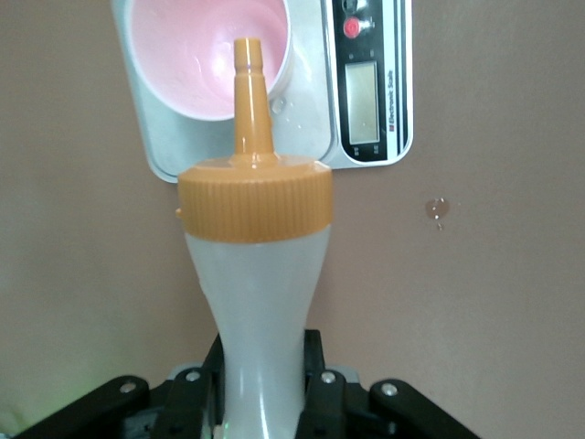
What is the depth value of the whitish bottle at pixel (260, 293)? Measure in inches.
4.4
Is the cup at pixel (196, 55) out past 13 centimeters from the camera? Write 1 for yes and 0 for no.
1
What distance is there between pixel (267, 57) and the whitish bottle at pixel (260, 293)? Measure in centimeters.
18.5
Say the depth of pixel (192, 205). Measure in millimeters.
106
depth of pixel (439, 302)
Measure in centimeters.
31.1
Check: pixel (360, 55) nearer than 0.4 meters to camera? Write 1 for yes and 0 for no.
1
